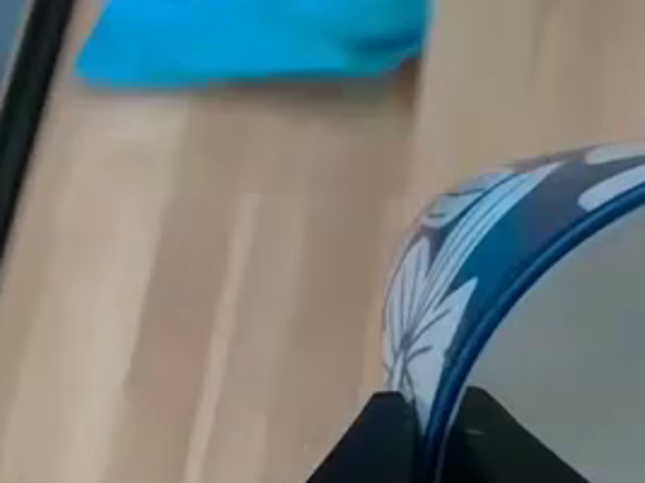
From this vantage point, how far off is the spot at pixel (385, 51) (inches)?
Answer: Approx. 20.6 in.
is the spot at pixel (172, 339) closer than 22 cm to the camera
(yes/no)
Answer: No.
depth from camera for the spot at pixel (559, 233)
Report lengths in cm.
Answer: Approx. 9.3 cm.
